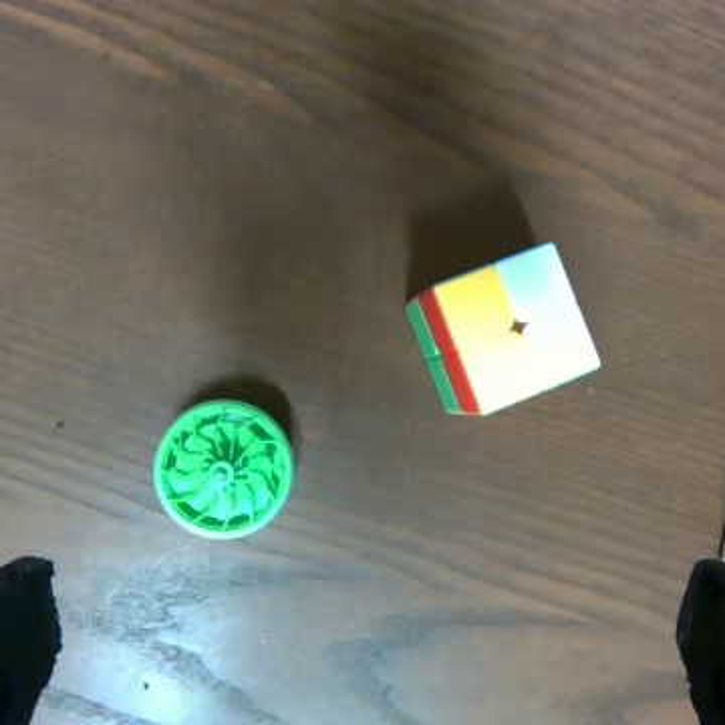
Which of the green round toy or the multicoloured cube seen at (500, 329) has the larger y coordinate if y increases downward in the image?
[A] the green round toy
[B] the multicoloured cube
[A]
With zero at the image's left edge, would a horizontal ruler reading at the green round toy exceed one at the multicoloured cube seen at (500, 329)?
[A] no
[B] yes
[A]
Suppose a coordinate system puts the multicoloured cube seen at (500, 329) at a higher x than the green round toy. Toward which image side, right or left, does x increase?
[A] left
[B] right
[B]
